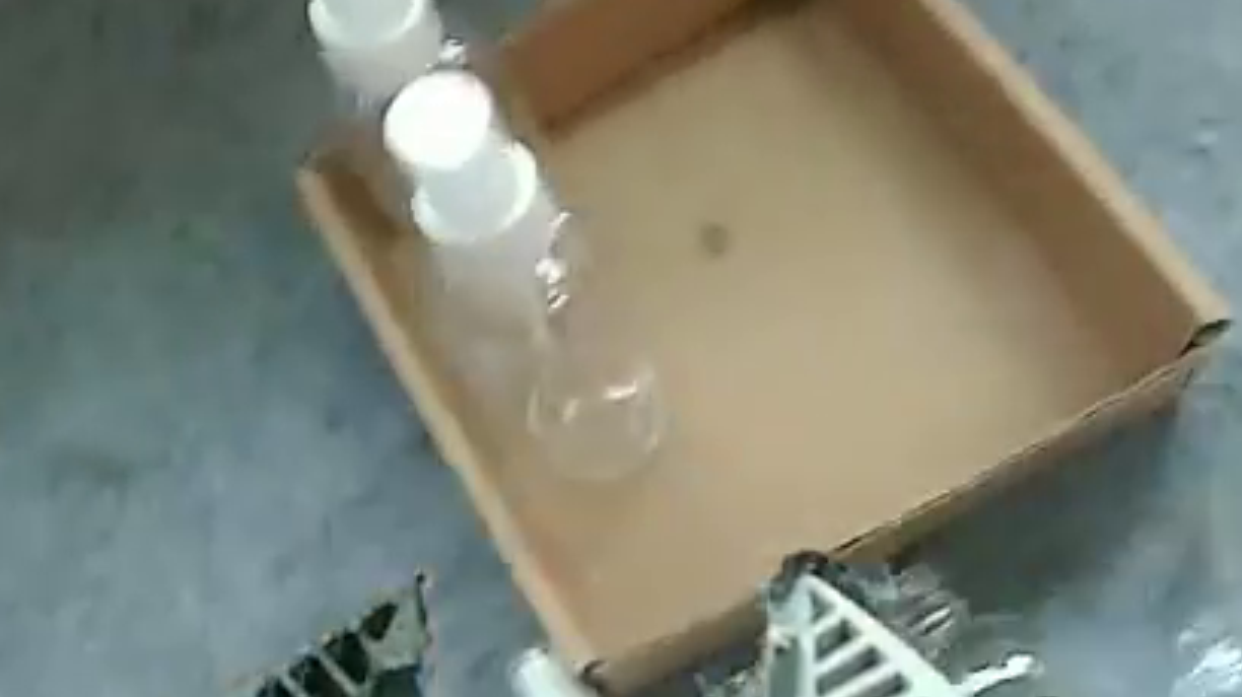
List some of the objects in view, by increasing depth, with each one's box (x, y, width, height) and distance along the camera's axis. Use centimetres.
- white spray nozzle: [384, 70, 155, 173], 22.7 cm
- clear plastic spray bottle: [384, 70, 283, 411], 27.2 cm

